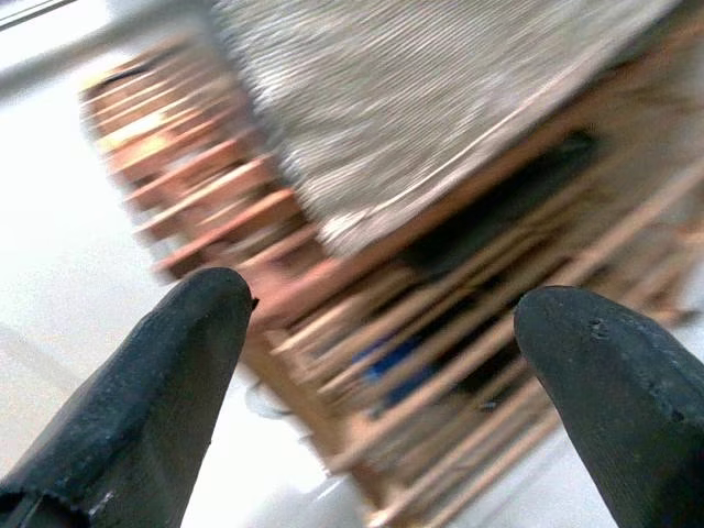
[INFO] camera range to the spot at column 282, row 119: 18.8 cm
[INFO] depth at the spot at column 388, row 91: 19.9 cm
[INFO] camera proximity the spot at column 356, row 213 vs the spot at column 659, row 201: The spot at column 356, row 213
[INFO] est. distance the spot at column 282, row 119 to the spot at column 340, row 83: 2.9 cm
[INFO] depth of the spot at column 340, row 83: 18.7 cm
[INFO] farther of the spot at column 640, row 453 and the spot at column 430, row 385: The spot at column 430, row 385
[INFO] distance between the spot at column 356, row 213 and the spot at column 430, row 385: 20.9 cm
